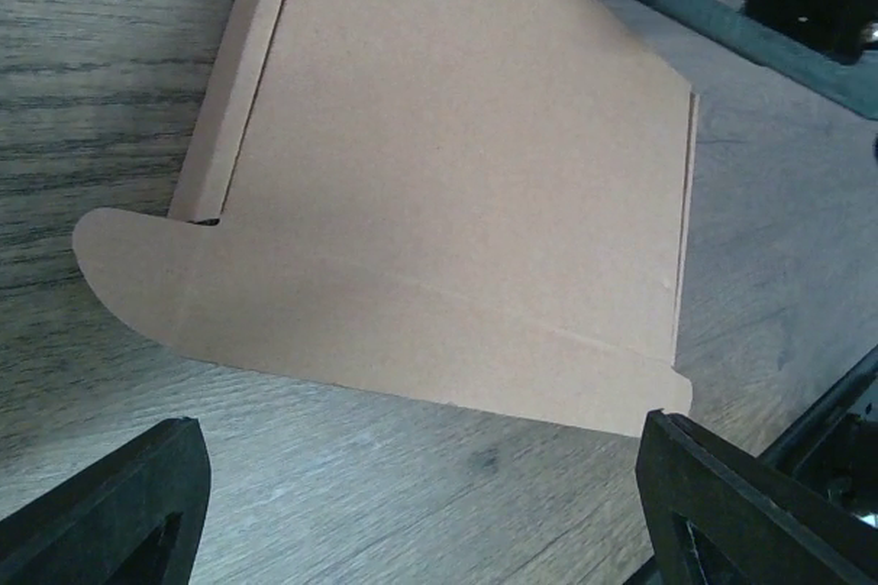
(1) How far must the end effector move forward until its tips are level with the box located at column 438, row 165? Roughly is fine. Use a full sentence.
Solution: The approach depth from the fingertips to the box located at column 438, row 165 is about 9 cm.
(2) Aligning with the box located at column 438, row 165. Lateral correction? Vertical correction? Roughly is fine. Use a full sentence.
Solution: Lining up the fingers on the box located at column 438, row 165 means moving them 0 cm right and 2 cm up.
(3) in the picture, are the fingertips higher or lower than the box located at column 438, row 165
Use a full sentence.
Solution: The fingertips are lower in the picture.
